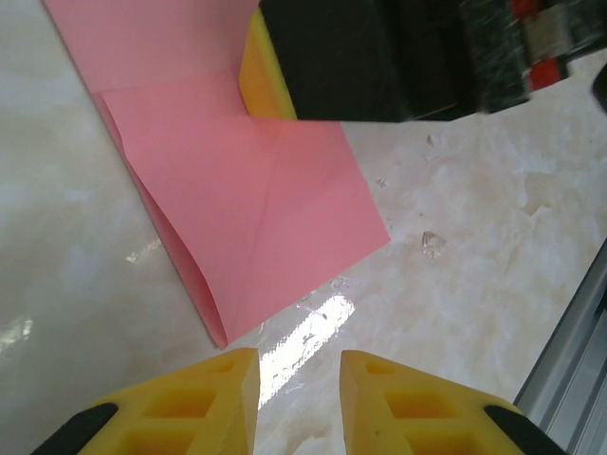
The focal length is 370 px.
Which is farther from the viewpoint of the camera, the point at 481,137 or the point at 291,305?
the point at 481,137

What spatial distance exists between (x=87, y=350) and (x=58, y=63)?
0.091 metres

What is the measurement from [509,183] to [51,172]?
0.789ft

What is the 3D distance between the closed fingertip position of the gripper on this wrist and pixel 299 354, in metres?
0.055

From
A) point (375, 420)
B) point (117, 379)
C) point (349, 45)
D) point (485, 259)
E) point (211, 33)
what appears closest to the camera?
point (375, 420)

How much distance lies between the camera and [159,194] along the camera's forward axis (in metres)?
0.129

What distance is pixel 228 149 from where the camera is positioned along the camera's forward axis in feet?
0.471

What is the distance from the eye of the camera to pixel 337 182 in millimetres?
167

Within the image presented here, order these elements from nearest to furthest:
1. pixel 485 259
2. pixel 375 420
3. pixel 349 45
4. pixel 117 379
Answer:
pixel 375 420, pixel 349 45, pixel 117 379, pixel 485 259

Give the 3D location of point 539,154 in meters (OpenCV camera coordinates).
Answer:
(0.167, -0.052, 0.255)

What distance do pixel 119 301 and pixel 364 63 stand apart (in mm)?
102

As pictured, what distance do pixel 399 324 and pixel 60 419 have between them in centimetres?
13.4

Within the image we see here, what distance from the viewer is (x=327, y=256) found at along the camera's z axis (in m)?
0.159

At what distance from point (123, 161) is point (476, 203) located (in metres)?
0.184

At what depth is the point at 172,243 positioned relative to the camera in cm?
12.9

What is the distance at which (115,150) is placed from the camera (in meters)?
0.124

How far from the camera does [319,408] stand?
0.486 ft

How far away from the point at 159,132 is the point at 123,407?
0.097 metres

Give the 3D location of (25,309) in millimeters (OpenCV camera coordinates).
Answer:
(-79, 23, 107)

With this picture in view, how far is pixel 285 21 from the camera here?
0.100 m

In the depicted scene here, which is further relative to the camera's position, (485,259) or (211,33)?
(485,259)

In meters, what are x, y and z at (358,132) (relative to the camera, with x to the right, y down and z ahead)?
(0.029, -0.047, 0.177)

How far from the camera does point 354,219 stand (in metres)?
0.169

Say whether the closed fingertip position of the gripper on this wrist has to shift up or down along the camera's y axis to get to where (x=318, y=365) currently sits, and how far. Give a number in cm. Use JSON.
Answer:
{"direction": "down", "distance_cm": 2.0}

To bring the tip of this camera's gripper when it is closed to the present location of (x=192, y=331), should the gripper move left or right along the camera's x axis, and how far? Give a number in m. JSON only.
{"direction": "left", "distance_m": 0.037}

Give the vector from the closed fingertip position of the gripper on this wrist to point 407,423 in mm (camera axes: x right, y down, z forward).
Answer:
(17, -4, -35)
